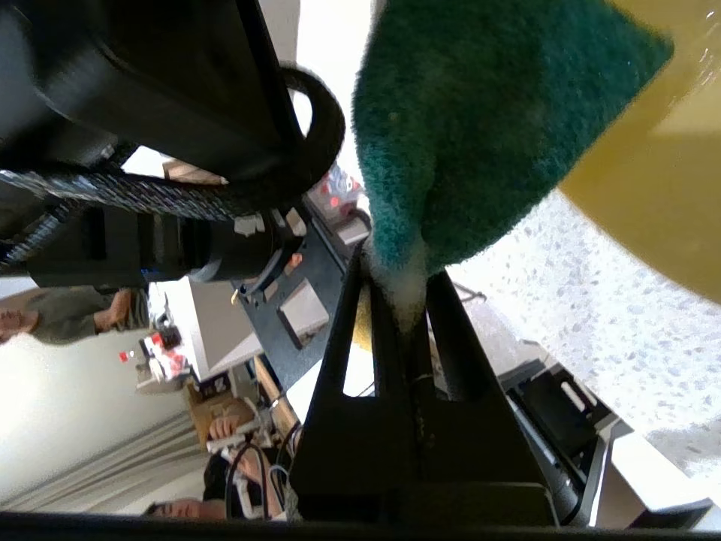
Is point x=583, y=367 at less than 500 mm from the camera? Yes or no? Yes.
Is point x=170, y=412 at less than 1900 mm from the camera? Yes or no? No.
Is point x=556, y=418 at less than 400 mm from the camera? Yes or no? No.
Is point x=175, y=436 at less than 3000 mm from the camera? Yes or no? No.
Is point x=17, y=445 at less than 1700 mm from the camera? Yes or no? No.
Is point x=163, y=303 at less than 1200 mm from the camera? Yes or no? No.
